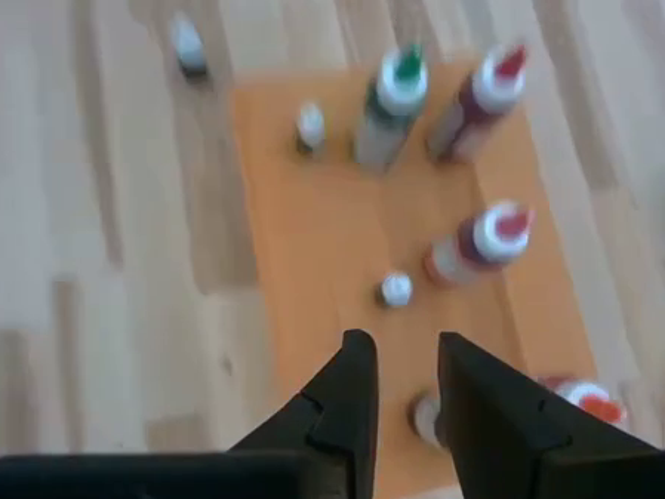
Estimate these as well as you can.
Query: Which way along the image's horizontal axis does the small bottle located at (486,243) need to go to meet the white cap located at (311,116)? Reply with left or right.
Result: Left.
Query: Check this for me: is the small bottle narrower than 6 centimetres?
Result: Yes.
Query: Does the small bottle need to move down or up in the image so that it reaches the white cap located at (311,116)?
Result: Up.
